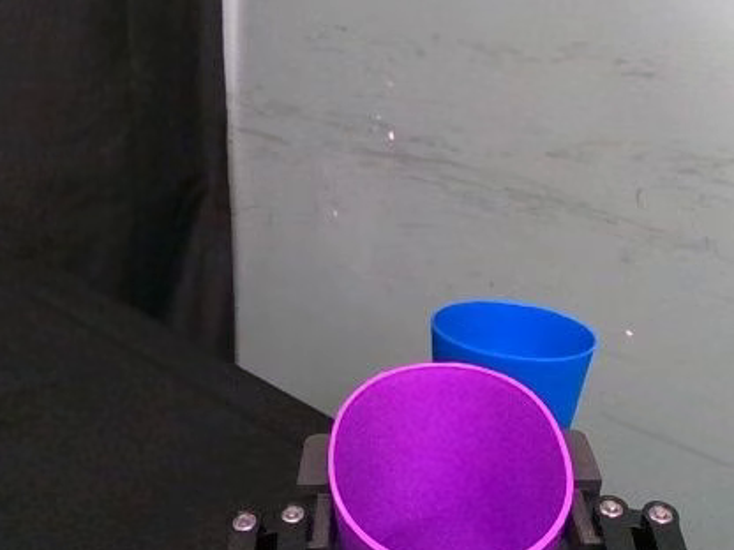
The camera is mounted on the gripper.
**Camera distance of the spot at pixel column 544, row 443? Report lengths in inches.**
6.0 inches, roughly.

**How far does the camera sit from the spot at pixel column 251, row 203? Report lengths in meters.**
Roughly 1.040 meters.

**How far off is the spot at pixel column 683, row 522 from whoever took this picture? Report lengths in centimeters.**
About 65.4 centimeters.

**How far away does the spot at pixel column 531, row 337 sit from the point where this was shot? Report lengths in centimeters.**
Its depth is about 29.9 centimeters.

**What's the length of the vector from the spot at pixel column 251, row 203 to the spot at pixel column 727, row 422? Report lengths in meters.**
0.697 meters

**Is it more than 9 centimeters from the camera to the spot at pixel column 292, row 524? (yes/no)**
yes

